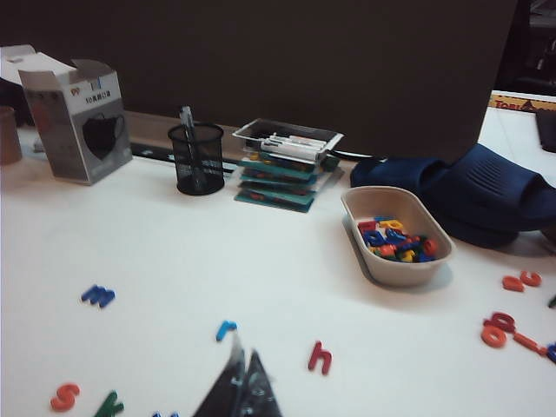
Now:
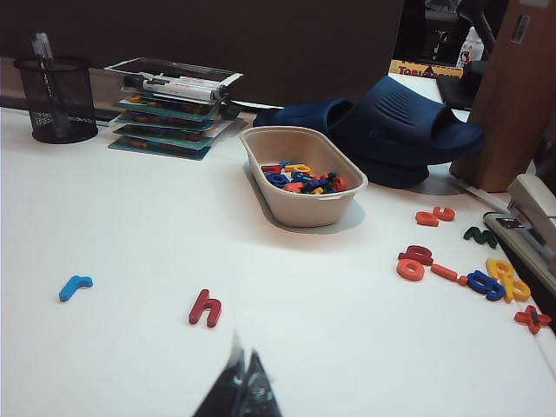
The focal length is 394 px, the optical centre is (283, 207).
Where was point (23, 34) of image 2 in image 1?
[163, 96]
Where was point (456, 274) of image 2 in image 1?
[537, 345]
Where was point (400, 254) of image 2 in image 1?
[485, 321]
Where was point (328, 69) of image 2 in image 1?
[422, 125]
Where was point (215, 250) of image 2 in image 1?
[323, 304]
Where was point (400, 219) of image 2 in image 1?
[486, 282]
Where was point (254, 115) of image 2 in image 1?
[352, 165]
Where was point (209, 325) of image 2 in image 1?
[324, 372]
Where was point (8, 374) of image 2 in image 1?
[189, 396]
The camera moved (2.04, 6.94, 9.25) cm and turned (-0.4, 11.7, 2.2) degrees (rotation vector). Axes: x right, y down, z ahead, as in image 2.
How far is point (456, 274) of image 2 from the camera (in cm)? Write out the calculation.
In image 1: (537, 345)
Lens distortion: small
Without the rotation = (537, 345) rotated by (0.4, -11.7, -2.2) degrees = (439, 321)
Shift in y = 321 - 274 = 47 px
Pixels from centre = 321 - 207 = 114 px
Depth = (focal length * move down - pixels from centre * move ahead) / shift = (394 * 6.94 - 114 * 9.25) / 47 = (2734.36 - 1054.5) / 47 = 1679.86 / 47 = 35.7 cm
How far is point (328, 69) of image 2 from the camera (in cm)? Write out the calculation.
In image 1: (422, 125)
Lens distortion: small
Without the rotation = (422, 125) rotated by (0.4, -11.7, -2.2) degrees = (334, 123)
Shift in y = 123 - 69 = 54 px
Pixels from centre = 123 - 207 = -84 px
Depth = (focal length * move down - pixels from centre * move ahead) / shift = (394 * 6.94 - (-84) * 9.25) / 54 = (2734.36 - (-777)) / 54 = 3511.36 / 54 = 65.0 cm
